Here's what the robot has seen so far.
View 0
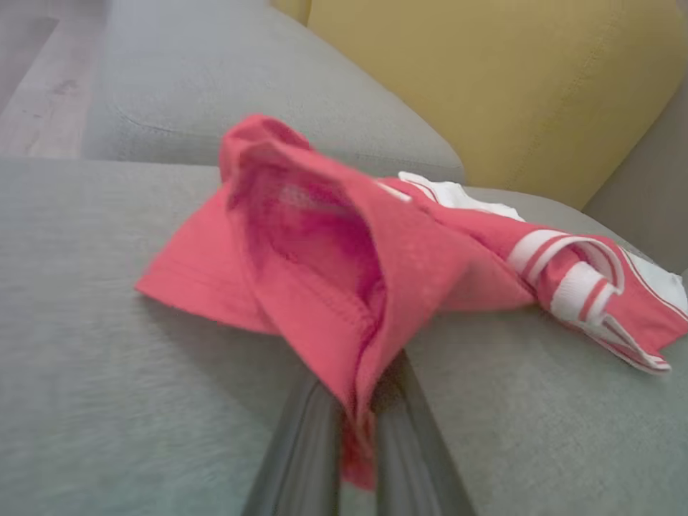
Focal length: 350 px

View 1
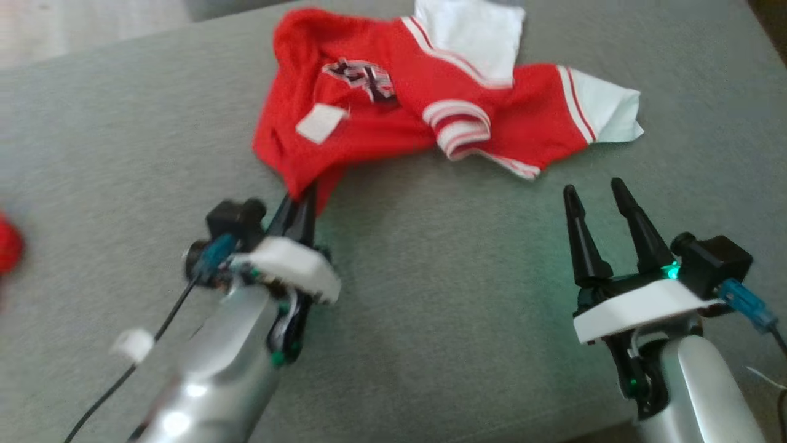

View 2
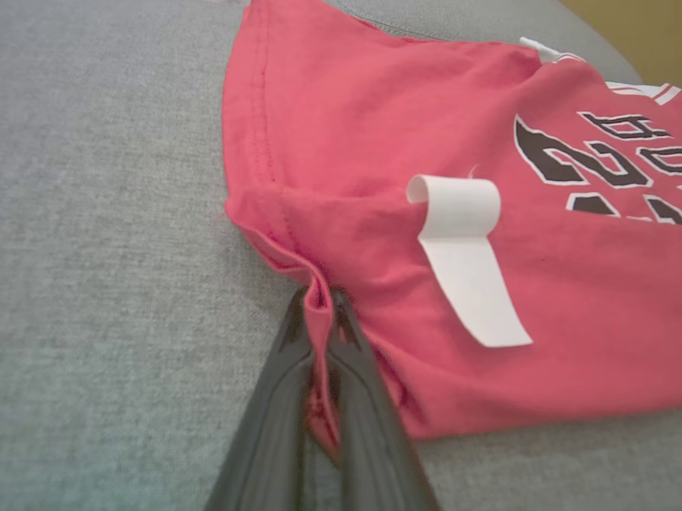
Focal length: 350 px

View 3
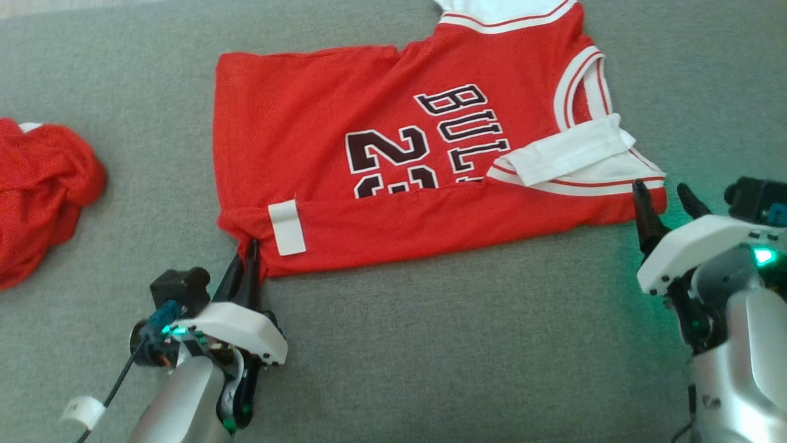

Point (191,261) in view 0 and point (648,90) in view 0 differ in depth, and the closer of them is point (191,261) in view 0.
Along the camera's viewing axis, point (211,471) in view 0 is 10.3 centimeters out.
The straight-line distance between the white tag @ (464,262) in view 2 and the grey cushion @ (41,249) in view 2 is 11.9 centimeters.
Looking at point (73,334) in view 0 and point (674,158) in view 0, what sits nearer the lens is point (73,334) in view 0.
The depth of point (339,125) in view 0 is 50.1 centimeters.
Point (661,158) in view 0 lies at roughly 65.7 centimeters from the camera.
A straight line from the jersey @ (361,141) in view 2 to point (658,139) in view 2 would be 20.8 centimeters long.
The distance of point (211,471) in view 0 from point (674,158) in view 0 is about 89.8 centimeters.
